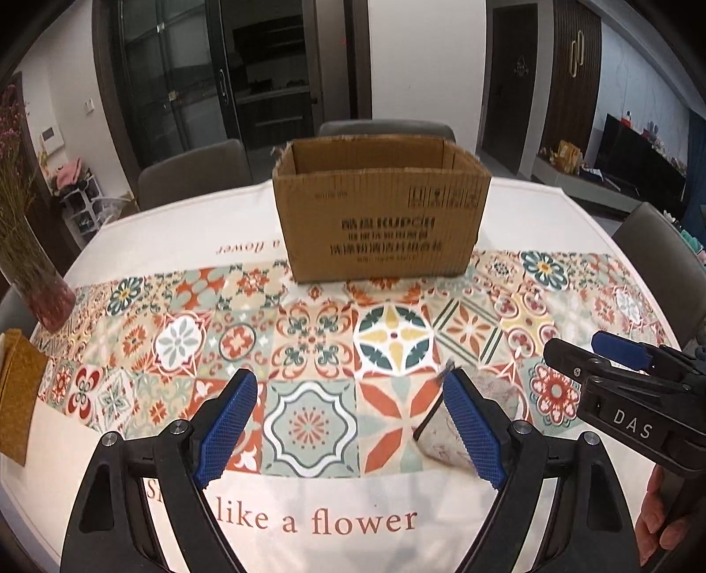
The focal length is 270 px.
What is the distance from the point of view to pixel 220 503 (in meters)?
0.18

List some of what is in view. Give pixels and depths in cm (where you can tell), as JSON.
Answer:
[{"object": "mustard cloth", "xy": [17, 392]}, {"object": "open cardboard box", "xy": [381, 220], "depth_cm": 27.8}, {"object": "glass vase", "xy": [37, 282]}]

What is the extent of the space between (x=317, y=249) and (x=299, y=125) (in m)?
3.18

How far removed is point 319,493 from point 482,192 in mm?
334

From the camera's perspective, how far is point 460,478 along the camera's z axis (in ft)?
0.62

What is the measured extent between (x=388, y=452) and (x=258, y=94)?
345.4cm

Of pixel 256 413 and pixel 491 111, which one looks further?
pixel 491 111

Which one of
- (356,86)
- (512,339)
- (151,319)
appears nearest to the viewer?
(512,339)

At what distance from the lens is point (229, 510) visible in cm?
17.4

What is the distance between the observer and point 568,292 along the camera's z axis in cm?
32.0

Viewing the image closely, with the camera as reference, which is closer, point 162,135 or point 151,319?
point 151,319

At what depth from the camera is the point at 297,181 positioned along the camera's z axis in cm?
24.0

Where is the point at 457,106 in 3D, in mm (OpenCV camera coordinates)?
(553, -995, 1055)

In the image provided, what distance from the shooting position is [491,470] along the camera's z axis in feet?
0.21

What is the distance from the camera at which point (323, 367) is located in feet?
0.90

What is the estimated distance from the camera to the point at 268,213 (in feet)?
1.60

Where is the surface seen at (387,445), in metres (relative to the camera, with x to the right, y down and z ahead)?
(0.034, 0.132, 0.218)

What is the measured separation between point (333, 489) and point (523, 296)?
1.090 ft
